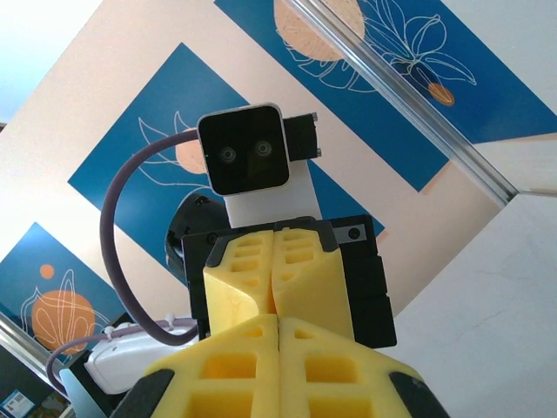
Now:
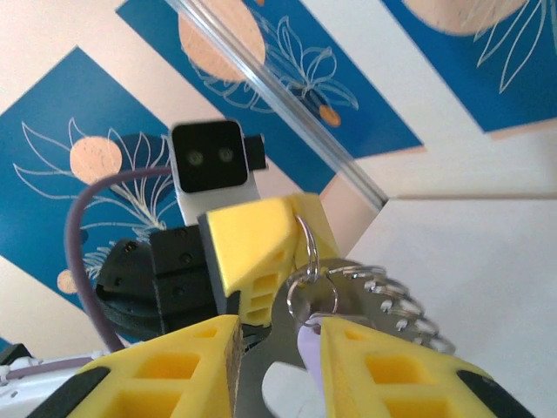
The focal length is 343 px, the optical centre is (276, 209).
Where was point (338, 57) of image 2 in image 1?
[448, 23]
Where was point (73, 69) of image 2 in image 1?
[178, 64]
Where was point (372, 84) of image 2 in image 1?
[495, 53]
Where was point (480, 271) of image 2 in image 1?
out of view
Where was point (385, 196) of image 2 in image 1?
[514, 189]
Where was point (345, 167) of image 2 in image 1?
[462, 153]
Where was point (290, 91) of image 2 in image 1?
[393, 68]
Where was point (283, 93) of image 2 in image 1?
[385, 70]
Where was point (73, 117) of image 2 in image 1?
[178, 111]
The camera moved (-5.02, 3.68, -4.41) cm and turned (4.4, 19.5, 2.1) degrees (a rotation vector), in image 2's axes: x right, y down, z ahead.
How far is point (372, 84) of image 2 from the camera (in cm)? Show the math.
In image 1: (495, 53)
Lens distortion: small
With the camera's turn undone = (495, 53) rotated by (-4.4, -19.5, -2.1) degrees = (348, 97)
Disparity in x = 348 - 372 = -24 px
Pixels from centre = 348 - 276 = 72 px
Depth = (focal length * move right - pixels from centre * move ahead) / disparity = (343 * (-5.02) - 72 * (-4.41)) / (-24) = (-1721.86 - (-317.52)) / (-24) = -1404.34 / (-24) = 58.5 cm
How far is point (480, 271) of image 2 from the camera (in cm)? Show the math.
In image 1: out of view, so can't triangulate
Depth ~ 50.6 cm
